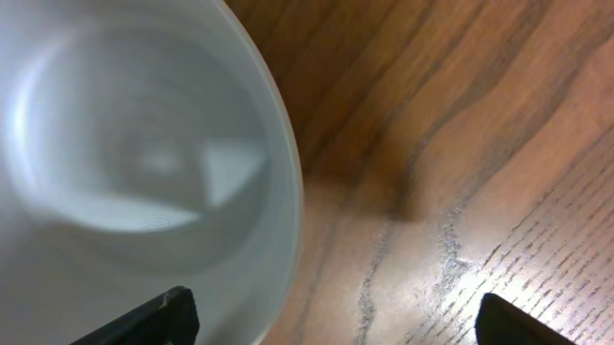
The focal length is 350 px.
| offset from gripper axis to the grey bowl at x=132, y=161 | Left by 3 inches; up by 1 inch. |
| gripper advance to level with the grey bowl at x=132, y=161 | 2 inches. |
